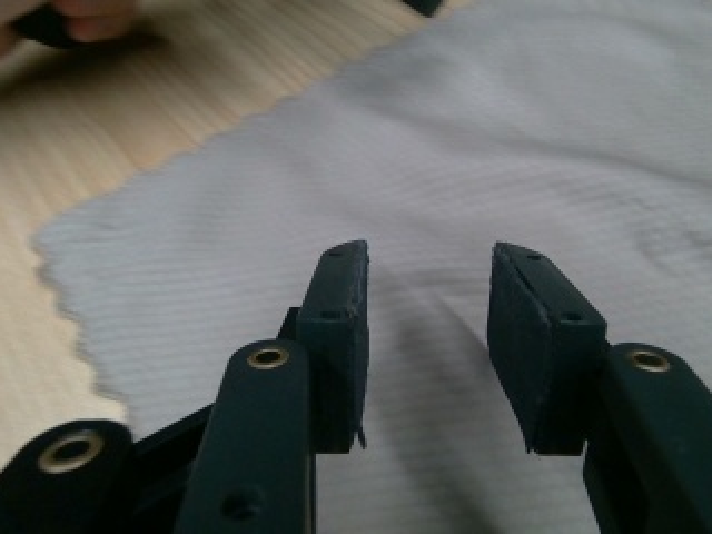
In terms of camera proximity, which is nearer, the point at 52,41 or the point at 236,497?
the point at 236,497

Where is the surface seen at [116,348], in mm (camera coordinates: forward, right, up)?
(128, -61, -21)

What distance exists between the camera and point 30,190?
0.163m

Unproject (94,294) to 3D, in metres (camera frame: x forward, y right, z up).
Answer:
(0.138, -0.071, -0.008)

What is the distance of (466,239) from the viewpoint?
5.28 inches

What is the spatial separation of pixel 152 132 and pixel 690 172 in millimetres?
175

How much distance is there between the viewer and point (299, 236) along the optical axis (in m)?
0.141

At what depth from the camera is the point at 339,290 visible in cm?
8.0

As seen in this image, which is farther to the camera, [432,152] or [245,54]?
[245,54]

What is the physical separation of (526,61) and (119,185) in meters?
0.147

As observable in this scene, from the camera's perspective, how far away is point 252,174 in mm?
156

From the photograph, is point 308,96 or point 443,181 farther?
point 308,96

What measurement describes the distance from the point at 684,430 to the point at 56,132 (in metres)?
0.200

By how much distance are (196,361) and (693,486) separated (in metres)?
0.107

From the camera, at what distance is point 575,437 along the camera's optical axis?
0.236ft

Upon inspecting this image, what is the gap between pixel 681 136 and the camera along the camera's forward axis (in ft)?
0.478

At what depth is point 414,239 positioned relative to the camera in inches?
5.36

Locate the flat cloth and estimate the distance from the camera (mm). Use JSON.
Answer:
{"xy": [588, 167], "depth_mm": 141}
